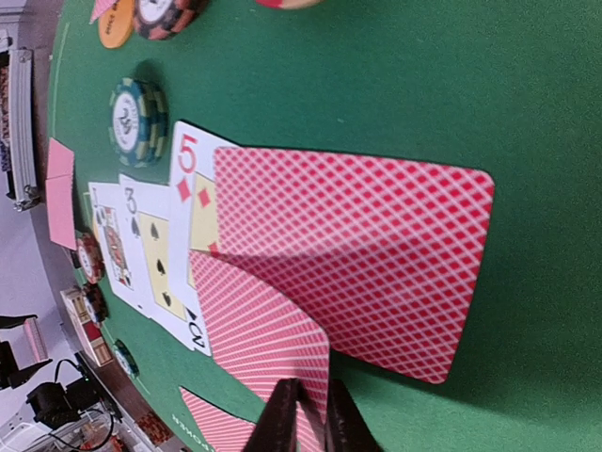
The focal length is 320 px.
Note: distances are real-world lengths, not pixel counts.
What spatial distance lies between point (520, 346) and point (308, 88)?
0.09 metres

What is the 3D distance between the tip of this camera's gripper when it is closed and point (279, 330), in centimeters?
2.4

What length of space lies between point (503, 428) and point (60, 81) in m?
0.35

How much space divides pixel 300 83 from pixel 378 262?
0.174 feet

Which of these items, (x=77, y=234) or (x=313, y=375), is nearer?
(x=313, y=375)

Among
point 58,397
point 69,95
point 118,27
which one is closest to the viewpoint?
point 118,27

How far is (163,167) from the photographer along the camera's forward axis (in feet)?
0.42

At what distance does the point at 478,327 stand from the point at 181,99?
12.6 centimetres

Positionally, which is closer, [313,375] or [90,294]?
[313,375]

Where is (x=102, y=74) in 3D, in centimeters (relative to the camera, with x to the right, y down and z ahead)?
(-11.9, -8.7, 14.7)

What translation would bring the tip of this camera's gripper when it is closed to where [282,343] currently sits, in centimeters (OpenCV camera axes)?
(-0.9, -1.5, 1.0)

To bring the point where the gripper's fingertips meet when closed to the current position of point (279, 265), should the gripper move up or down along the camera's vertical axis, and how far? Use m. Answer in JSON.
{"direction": "up", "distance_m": 0.041}

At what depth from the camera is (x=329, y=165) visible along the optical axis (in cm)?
8.4

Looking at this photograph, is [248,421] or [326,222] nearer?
[248,421]

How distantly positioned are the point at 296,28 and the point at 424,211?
0.06 m

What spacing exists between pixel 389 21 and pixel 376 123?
2.6cm

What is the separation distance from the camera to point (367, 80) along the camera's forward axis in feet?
0.24

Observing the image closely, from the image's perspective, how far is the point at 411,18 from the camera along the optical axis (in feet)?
0.20

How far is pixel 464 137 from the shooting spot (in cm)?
6.3

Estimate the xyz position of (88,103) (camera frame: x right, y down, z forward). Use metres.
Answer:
(-0.143, -0.079, 0.167)

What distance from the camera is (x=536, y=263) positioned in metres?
0.06

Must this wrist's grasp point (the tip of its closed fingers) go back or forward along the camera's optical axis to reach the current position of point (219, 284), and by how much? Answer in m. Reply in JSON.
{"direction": "forward", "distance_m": 0.029}

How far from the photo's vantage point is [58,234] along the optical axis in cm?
24.0

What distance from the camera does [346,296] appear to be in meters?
0.09

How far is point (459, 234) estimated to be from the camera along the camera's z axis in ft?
0.23

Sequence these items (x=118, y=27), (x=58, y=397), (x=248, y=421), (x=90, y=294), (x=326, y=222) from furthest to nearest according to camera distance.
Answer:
1. (x=58, y=397)
2. (x=90, y=294)
3. (x=118, y=27)
4. (x=326, y=222)
5. (x=248, y=421)

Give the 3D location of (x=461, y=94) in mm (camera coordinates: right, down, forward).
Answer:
(34, -28, 61)
